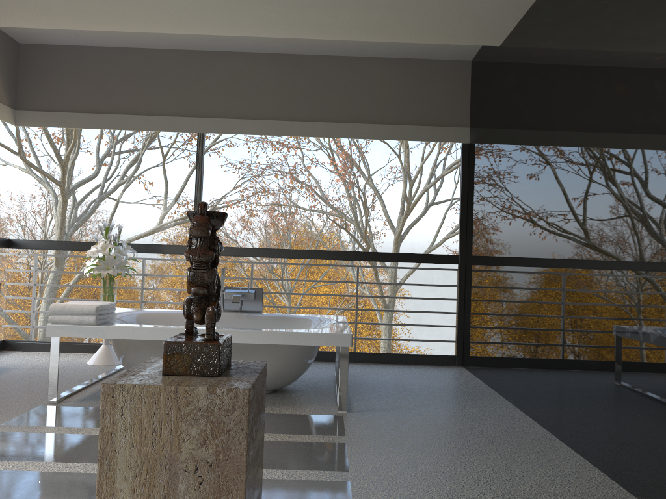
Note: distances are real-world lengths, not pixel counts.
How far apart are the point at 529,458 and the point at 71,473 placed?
2171 mm

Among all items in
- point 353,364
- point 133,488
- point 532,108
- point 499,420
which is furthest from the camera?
point 353,364

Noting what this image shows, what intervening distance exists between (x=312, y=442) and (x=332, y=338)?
785mm

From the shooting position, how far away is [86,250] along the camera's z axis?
18.4ft

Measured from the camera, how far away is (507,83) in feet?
14.7

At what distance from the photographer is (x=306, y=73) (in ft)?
18.6

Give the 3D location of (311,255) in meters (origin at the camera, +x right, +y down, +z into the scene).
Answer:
(-0.21, 0.12, 5.63)

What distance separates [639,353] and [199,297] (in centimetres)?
202

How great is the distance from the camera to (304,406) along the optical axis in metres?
3.82

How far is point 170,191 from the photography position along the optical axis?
753 cm

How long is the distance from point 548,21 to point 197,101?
132 inches

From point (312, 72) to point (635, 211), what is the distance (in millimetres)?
3802

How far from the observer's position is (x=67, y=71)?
18.5ft

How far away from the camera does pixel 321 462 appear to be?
2744 mm

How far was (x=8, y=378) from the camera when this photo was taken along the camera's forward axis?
434cm

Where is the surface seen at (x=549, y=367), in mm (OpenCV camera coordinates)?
(1292, 738, 3436)

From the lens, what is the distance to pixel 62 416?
3382mm

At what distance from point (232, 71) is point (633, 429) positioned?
4.63m

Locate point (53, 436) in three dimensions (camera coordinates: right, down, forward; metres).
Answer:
(-1.45, 1.00, 2.99)

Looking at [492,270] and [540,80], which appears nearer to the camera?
[540,80]

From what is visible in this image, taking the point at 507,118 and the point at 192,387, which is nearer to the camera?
the point at 192,387

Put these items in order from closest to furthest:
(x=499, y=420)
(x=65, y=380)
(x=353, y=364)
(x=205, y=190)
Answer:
(x=499, y=420) → (x=65, y=380) → (x=353, y=364) → (x=205, y=190)

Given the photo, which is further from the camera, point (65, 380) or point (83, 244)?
point (83, 244)
